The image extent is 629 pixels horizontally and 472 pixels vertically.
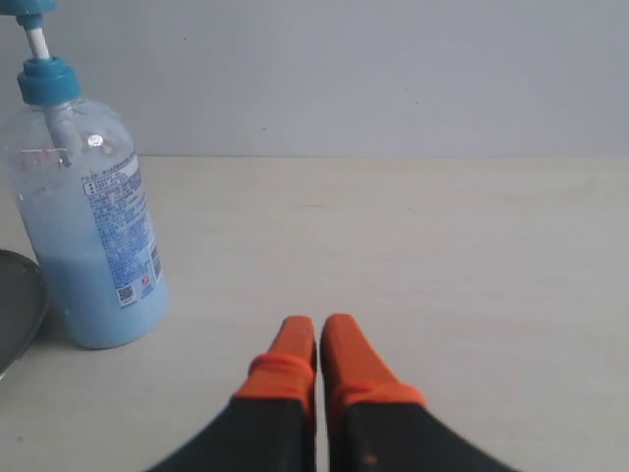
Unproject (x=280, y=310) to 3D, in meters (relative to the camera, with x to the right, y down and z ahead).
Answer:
(-0.028, 0.078, 0.407)

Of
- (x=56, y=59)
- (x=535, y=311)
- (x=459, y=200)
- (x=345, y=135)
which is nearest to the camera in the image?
(x=56, y=59)

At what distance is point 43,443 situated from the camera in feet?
1.01

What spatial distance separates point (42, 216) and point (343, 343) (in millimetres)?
263

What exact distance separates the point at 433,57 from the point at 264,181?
246 mm

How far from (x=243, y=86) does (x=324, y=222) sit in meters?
0.22

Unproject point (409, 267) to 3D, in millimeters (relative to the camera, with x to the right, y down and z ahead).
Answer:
(90, 48, 452)

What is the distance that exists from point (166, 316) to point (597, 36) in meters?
0.54

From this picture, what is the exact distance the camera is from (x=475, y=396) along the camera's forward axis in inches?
13.19

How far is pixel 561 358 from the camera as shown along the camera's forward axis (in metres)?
0.36

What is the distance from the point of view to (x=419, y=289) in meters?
0.42

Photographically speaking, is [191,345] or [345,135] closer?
[191,345]

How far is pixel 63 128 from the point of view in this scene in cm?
28.8

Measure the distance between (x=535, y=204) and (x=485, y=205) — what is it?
0.06 metres

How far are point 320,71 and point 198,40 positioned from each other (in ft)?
0.49

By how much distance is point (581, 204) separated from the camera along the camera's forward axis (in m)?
0.54

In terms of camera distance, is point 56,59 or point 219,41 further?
point 219,41

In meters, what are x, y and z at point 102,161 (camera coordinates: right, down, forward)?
(-0.127, -0.033, 0.294)

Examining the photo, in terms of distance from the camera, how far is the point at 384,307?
40.9 centimetres

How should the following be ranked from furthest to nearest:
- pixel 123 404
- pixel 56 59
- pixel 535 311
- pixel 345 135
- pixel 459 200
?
pixel 345 135 → pixel 459 200 → pixel 535 311 → pixel 123 404 → pixel 56 59

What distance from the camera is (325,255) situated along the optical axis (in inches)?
18.49

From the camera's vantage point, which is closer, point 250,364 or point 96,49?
point 250,364

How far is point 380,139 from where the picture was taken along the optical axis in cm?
63.0
